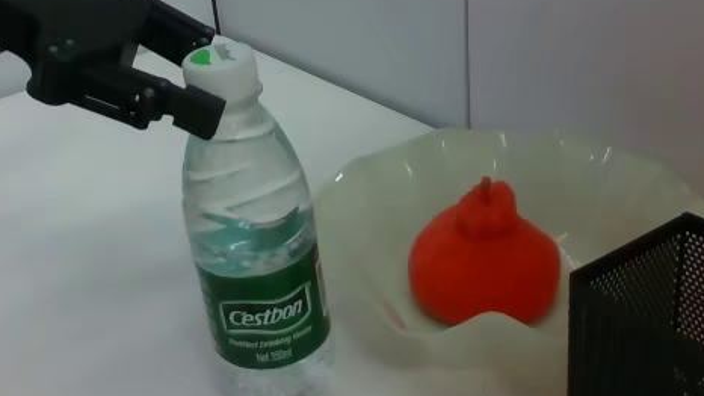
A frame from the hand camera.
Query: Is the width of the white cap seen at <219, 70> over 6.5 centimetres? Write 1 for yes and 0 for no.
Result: 0
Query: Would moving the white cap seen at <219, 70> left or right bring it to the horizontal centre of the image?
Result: right
